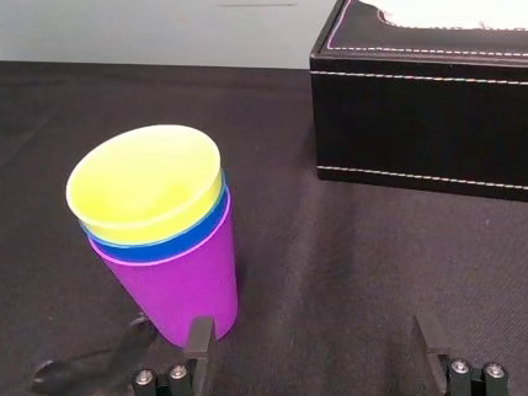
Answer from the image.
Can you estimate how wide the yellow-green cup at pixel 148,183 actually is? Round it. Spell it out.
six centimetres
